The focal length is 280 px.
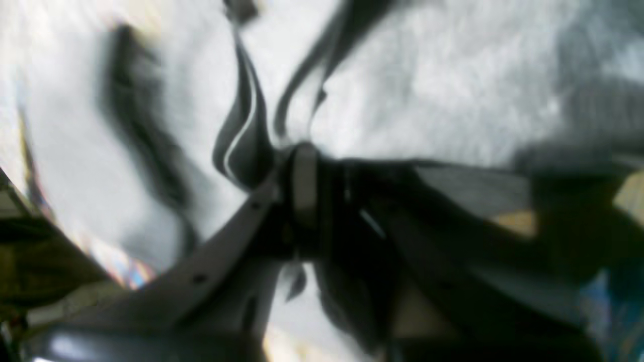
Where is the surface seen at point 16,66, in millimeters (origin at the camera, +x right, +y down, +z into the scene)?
(-379, -143, 333)

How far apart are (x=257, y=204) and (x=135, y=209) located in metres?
0.195

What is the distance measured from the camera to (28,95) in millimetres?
324

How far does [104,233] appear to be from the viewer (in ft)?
0.904

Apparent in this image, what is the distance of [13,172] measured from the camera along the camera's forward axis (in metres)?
0.401

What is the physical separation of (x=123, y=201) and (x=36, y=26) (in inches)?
9.02

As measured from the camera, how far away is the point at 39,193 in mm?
355

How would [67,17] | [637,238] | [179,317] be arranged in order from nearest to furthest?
[179,317], [637,238], [67,17]

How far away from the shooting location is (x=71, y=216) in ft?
1.028

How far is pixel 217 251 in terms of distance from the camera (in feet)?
0.218

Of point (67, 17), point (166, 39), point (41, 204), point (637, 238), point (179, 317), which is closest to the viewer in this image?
point (179, 317)

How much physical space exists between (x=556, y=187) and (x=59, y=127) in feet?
1.376

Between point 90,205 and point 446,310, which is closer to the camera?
point 446,310

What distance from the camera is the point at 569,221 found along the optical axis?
0.297 feet

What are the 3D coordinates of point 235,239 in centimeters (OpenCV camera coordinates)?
(-2.2, 1.5, 7.0)

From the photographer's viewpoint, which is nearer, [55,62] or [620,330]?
[620,330]

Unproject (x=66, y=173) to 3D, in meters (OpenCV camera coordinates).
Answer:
(-0.287, -0.009, 0.305)

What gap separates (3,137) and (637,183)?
0.654m

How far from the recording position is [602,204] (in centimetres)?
8.6

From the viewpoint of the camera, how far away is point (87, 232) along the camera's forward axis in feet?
0.975

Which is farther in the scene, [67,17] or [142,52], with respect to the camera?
[67,17]
